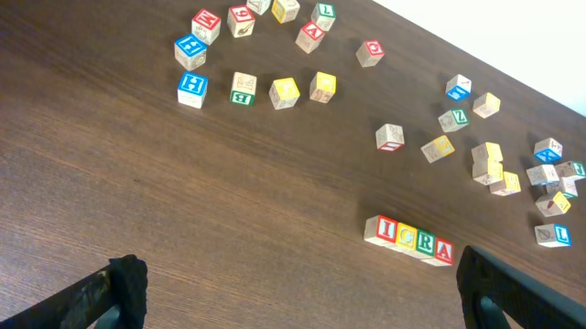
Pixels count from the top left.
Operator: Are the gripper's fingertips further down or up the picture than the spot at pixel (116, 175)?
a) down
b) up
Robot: a
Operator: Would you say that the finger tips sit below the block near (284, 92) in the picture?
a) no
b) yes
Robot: b
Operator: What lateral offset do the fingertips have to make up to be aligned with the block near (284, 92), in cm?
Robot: left 1.3cm
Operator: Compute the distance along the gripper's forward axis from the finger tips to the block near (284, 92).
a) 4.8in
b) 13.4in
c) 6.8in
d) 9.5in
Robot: b
